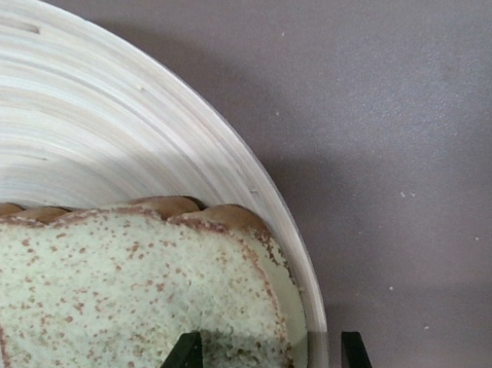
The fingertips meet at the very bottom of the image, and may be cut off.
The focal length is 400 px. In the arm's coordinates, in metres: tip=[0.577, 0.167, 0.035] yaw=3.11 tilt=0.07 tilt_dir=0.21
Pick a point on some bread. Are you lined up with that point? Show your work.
Bread: at (94, 291)
Going straight down, the gripper lands at: (270, 351)
Error right in the picture ≈ -0.072 m
Error up in the picture ≈ 0.026 m
Picture right, in the arm's axes = (cos(yaw), sin(yaw)) = (cos(3.11), sin(3.11)) = (-1.000, 0.032)
Picture up, in the arm's axes = (-sin(yaw), cos(yaw)) = (-0.032, -1.000)
Move = error right × picture right + error up × picture up = -0.072 × (-1.000, 0.032) + 0.026 × (-0.032, -1.000) = (0.071, -0.028) m
Goal = tip + move = (0.577, 0.167) + (0.071, -0.028) = (0.648, 0.139) m
Length of the move = √(0.071² + (-0.028)²) = 0.076 m
Lined up (within 0.02 m)? 0.076 ≥ 0.02, so no
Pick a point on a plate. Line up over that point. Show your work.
Plate: at (80, 122)
Going straight down, the gripper lands at: (270, 351)
Error right in the picture ≈ -0.079 m
Error up in the picture ≈ 0.095 m
Picture right, in the arm's axes = (cos(yaw), sin(yaw)) = (cos(3.11), sin(3.11)) = (-1.000, 0.032)
Picture up, in the arm's axes = (-sin(yaw), cos(yaw)) = (-0.032, -1.000)
Move = error right × picture right + error up × picture up = -0.079 × (-1.000, 0.032) + 0.095 × (-0.032, -1.000) = (0.076, -0.098) m
Goal = tip + move = (0.577, 0.167) + (0.076, -0.098) = (0.653, 0.069) m
Length of the move = √(0.076² + (-0.098)²) = 0.124 m
Lined up before the move (within 0.02 m)? 0.124 ≥ 0.02, so no
